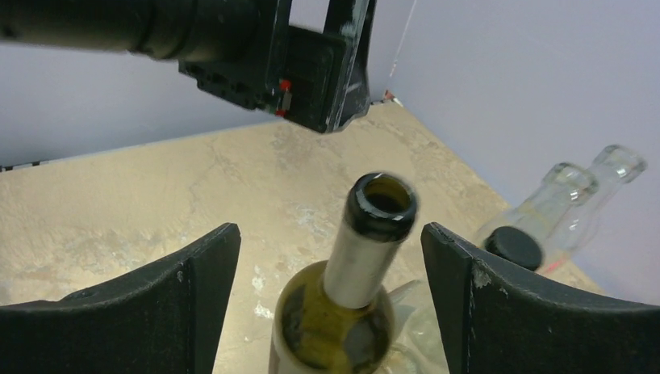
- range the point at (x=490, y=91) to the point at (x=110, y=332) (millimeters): 641
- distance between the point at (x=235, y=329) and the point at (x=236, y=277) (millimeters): 62
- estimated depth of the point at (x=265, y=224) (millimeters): 476
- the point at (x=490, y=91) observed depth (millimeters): 592
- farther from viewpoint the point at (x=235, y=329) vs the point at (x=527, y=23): point at (x=527, y=23)
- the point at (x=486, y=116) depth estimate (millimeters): 609
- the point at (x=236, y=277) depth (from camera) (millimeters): 414
